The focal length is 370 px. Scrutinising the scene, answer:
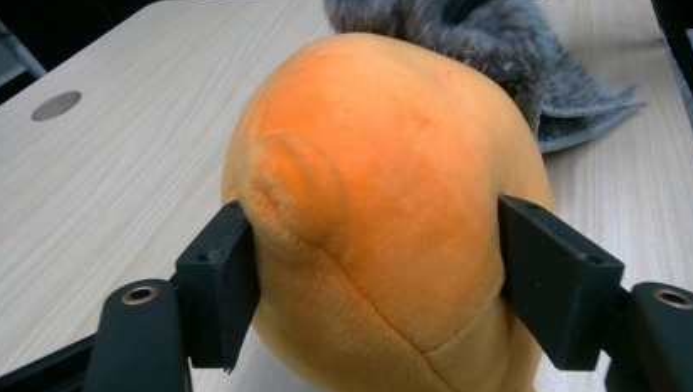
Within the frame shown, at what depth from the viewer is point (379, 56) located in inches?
3.43

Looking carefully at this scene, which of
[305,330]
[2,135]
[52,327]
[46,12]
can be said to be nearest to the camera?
[305,330]

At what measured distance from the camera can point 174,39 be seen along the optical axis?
0.42 metres

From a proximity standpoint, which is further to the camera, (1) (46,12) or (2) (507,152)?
(1) (46,12)

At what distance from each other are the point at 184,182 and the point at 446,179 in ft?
0.72

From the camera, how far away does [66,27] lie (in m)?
1.69

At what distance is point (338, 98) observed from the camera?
8.1cm

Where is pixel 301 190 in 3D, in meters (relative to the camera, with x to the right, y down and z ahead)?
(-0.009, -0.001, 0.075)

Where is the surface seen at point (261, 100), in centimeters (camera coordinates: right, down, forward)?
(-2.2, -2.5, 9.4)

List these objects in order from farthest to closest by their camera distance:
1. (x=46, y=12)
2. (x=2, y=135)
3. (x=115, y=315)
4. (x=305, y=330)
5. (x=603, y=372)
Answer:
(x=46, y=12) → (x=2, y=135) → (x=603, y=372) → (x=305, y=330) → (x=115, y=315)

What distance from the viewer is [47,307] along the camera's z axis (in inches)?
8.01

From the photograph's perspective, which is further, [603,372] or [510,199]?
[603,372]

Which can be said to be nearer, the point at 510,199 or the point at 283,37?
the point at 510,199

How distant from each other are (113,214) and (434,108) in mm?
241

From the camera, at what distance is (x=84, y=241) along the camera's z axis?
232mm

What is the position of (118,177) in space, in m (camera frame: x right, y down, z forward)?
(-0.169, -0.014, 0.270)

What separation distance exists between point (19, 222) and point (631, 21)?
480 mm

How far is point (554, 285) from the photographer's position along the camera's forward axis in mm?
70

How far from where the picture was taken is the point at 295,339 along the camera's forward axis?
3.32 inches

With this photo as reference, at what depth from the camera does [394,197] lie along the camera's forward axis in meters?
0.08

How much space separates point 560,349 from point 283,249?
5.8cm

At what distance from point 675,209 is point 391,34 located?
0.524ft
